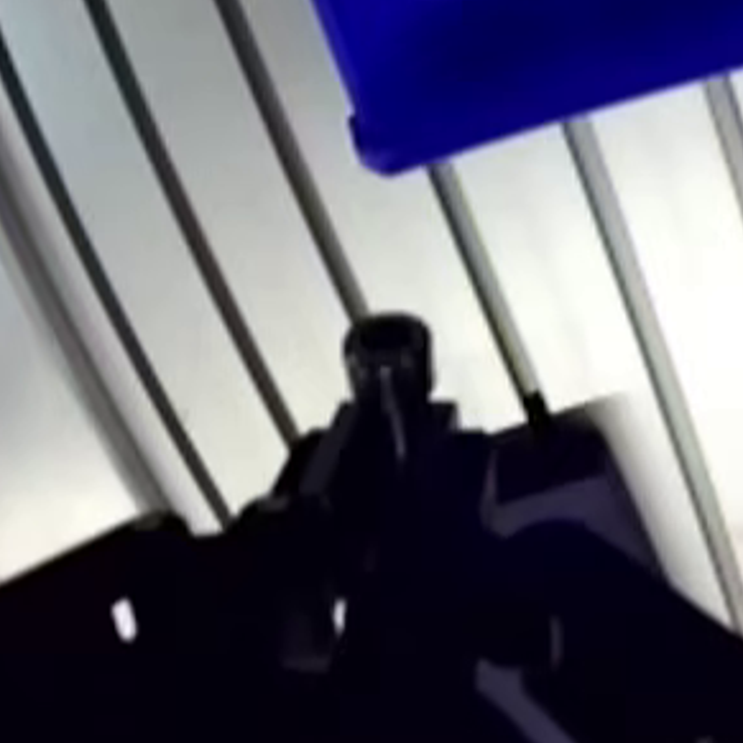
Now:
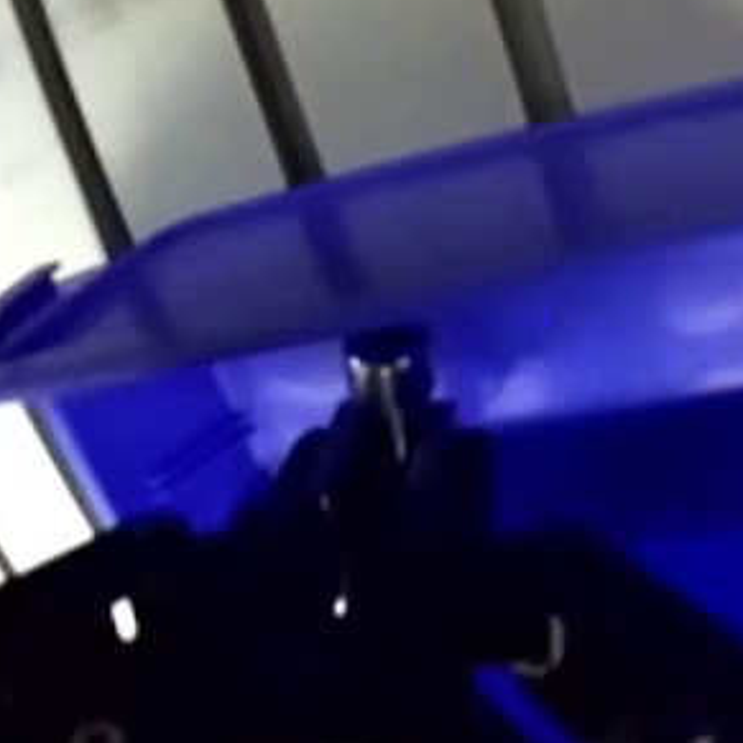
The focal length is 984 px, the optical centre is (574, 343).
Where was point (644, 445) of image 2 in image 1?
out of view
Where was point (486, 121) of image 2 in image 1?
out of view
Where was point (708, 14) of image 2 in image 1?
out of view
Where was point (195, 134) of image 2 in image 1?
out of view
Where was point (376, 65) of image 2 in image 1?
out of view
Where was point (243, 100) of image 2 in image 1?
out of view
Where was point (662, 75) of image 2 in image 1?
out of view
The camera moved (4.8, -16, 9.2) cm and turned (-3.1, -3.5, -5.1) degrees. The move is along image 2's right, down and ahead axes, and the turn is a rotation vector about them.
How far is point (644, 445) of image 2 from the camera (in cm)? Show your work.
In image 1: out of view, so can't triangulate
Estimated depth ≈ 19.6 cm
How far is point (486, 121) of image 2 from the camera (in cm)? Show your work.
In image 1: out of view, so can't triangulate
Estimated depth ≈ 17.3 cm
